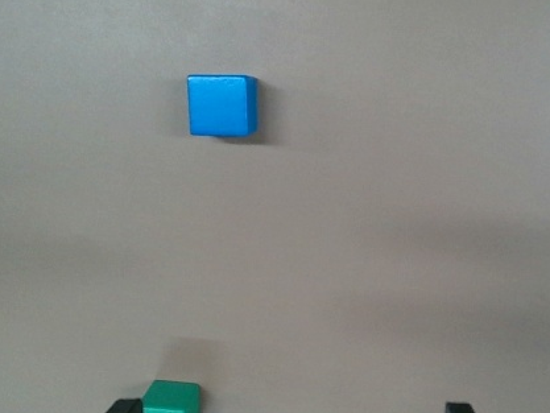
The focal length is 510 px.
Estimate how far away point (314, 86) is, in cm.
46.4
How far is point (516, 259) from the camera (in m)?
0.501
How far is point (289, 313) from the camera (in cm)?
52.1
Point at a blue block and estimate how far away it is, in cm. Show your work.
Pixel: (223, 106)
Edge pixels: (222, 74), (222, 137)
Apparent size = 137 - 74 = 63 px
Real size ≈ 5.2 cm
Depth = focal length × real size / apparent size = 510 × 5.2 / 63 = 42.1 cm
